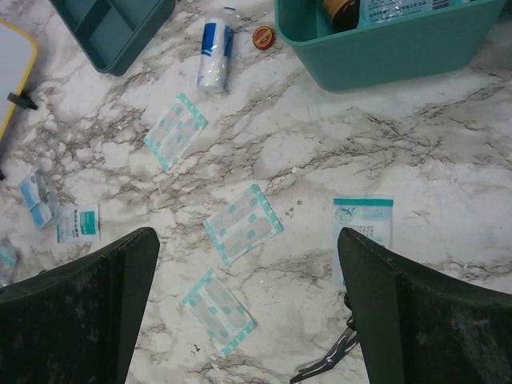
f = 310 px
The gap from the gripper tips to the white packet near [78, 223] is around 0.441 m.
The gap from the gripper tips to the brown bottle near [338, 12] is around 0.261 m.
